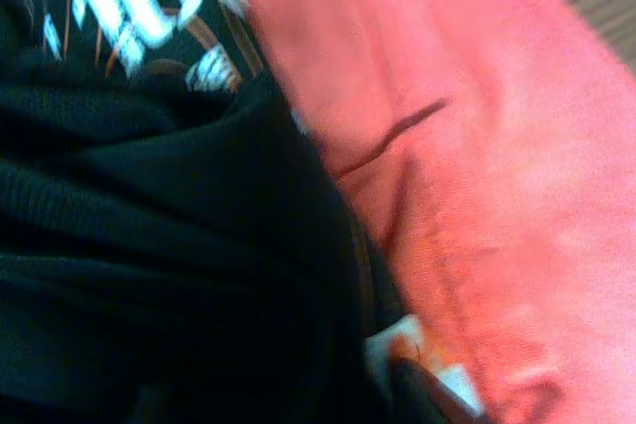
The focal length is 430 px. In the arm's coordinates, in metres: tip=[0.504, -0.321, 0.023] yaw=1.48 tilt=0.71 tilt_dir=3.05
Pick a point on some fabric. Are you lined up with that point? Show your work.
Fabric: at (523, 178)
Where the gripper would land if lowered vertically: (281, 392)
Error right in the image ≈ 0.074 m
Error up in the image ≈ 0.062 m
Image right, in the arm's axes = (cos(yaw), sin(yaw)) = (cos(1.48), sin(1.48)) = (0.091, 0.996)
Image up, in the arm's axes = (-sin(yaw), cos(yaw)) = (-0.996, 0.091)
Move = error right · image right + error up · image up = 0.074 · (0.091, 0.996) + 0.062 · (-0.996, 0.091) = (-0.055, 0.079) m
Target = tip + move = (0.504, -0.321) + (-0.055, 0.079) = (0.449, -0.242) m
Length of the move = √((-0.055)² + 0.079²) = 0.096 m
Lined up (within 0.02 m)? 0.096 ≥ 0.02, so no
